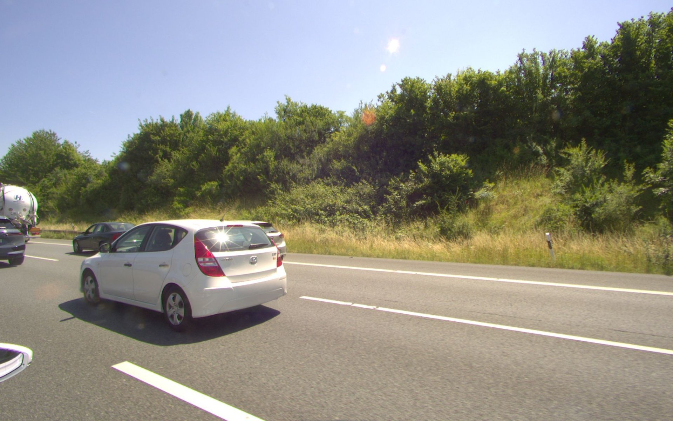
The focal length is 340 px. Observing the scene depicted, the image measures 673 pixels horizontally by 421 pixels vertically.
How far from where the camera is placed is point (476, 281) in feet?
27.2

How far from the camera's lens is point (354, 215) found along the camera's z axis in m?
19.7

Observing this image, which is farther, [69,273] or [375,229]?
[375,229]

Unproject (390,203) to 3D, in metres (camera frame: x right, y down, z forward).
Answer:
(3.01, -0.72, 19.32)

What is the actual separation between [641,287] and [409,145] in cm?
1704

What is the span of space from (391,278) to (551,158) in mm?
15384

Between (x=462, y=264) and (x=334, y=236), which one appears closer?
(x=462, y=264)

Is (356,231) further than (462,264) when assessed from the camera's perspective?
Yes

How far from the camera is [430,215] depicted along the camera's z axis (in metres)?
18.8

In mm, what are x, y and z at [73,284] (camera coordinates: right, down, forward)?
(-6111, 1509, 7983)

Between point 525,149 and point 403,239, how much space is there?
9.78 m

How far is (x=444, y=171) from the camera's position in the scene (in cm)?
1911

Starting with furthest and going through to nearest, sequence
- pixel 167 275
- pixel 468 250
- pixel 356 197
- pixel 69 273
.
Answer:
1. pixel 356 197
2. pixel 468 250
3. pixel 69 273
4. pixel 167 275

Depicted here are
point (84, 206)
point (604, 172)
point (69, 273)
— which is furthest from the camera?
point (84, 206)

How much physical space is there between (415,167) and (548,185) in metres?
8.28

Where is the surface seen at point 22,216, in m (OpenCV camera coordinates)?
(-20.78, -0.04, 22.76)

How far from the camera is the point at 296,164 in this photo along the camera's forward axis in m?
27.9

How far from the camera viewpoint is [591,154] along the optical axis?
18.5 m

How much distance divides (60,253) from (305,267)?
41.4 feet

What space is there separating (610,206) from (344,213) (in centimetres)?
1235

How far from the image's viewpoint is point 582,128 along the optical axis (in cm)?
2003

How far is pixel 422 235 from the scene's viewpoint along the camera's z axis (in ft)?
53.5

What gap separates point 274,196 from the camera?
26943 millimetres
